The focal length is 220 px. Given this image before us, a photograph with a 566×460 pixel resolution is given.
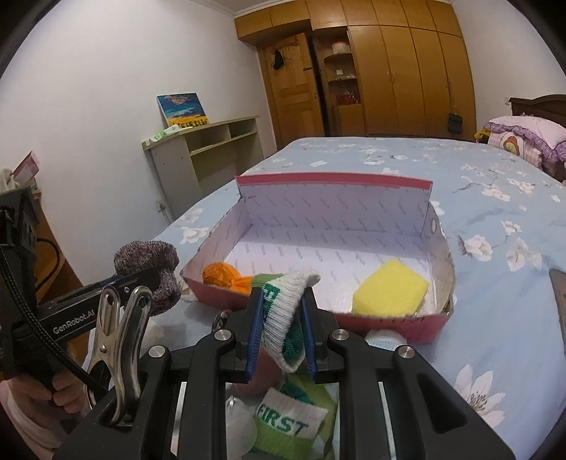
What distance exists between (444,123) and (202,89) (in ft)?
9.383

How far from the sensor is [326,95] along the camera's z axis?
269.7cm

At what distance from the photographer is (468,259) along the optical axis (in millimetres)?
206

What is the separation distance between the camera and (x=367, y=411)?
0.043 meters

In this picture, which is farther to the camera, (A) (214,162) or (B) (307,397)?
(A) (214,162)

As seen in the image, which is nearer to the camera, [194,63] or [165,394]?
[165,394]

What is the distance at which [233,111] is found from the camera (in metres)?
2.251

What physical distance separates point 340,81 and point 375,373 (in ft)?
11.271

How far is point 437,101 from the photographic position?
1.801 m

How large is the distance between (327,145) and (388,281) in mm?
964

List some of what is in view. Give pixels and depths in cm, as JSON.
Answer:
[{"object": "box", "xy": [388, 320], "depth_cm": 14.4}]

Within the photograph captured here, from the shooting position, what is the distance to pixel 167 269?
0.591ft

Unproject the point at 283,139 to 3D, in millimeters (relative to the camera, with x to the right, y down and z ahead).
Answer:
(5, -1607, 3330)

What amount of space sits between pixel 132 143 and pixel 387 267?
1.638 metres

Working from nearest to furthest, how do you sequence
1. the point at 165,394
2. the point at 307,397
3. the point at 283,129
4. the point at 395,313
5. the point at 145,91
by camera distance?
the point at 165,394 → the point at 307,397 → the point at 395,313 → the point at 145,91 → the point at 283,129

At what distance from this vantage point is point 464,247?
0.734ft

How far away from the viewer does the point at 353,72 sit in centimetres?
229.8

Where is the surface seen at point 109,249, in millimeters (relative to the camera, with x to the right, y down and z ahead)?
(-1121, 74, 1080)
